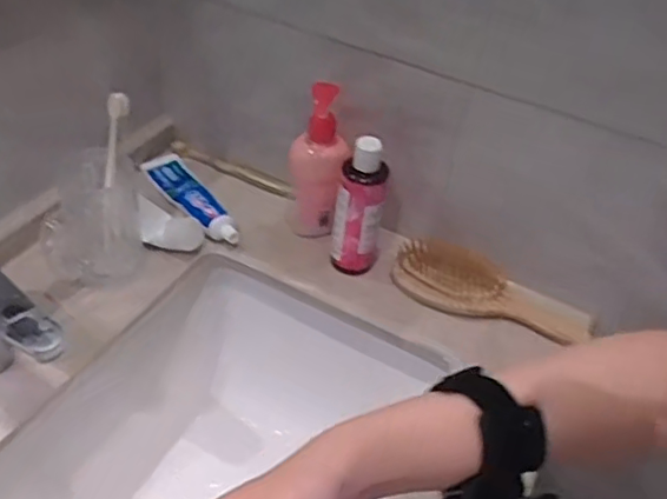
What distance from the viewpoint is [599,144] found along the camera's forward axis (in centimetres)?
67.3

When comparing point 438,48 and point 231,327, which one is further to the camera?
point 231,327

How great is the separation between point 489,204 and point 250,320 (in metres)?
0.306

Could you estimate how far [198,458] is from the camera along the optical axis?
0.815 metres

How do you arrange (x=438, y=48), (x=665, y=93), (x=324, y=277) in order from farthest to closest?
(x=324, y=277)
(x=438, y=48)
(x=665, y=93)

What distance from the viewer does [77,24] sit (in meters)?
0.811

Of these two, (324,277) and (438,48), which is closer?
(438,48)

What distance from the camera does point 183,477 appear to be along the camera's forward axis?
0.805 meters

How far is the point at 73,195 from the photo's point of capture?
27.46 inches

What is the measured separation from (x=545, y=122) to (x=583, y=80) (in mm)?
61

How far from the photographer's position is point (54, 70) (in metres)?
0.807

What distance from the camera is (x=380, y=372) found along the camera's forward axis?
79.9 cm

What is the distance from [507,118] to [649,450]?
405 mm

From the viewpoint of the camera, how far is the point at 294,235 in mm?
834

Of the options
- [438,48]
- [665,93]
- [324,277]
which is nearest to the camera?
[665,93]

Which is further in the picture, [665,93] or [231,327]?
[231,327]

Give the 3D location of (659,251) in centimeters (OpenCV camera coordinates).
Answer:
(31.7, 0.2, 69.4)

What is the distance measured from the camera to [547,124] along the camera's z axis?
0.680 meters

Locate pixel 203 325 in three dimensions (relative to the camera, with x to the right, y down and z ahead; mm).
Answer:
(-155, 91, 828)

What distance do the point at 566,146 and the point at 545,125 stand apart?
0.030 m

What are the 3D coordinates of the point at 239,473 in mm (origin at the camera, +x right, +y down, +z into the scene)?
(-110, 264, 819)

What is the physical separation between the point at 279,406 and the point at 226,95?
1.309ft

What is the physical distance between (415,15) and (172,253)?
0.369 metres
